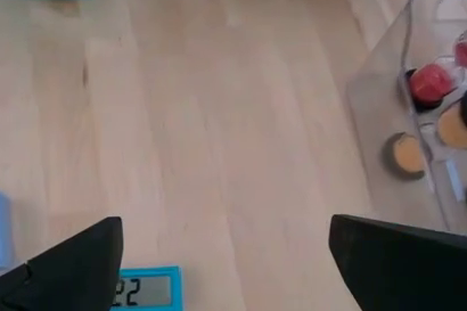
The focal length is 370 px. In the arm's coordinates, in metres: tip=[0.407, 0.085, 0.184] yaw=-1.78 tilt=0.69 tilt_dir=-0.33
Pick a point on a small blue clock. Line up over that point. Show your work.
Small blue clock: pixel (144, 292)
Going straight down, the gripper lands at: (186, 272)
Gap right in the picture ~ -0.033 m
Gap up in the picture ~ -0.015 m
Picture right, in the arm's axes = (cos(yaw), sin(yaw)) = (cos(-1.78), sin(-1.78)) = (-0.208, -0.978)
Picture up, in the arm's axes = (-sin(yaw), cos(yaw)) = (0.978, -0.208)
Move = gap right * picture right + gap up * picture up = -0.033 * (-0.208, -0.978) + (-0.015) * (0.978, -0.208) = (-0.008, 0.035) m
Target = tip + move = (0.407, 0.085) + (-0.008, 0.035) = (0.399, 0.120) m
Distance to move = sqrt((-0.008)**2 + 0.035**2) = 0.036 m
Lined up to begin with (within 0.02 m)? 0.036 >= 0.02, so no
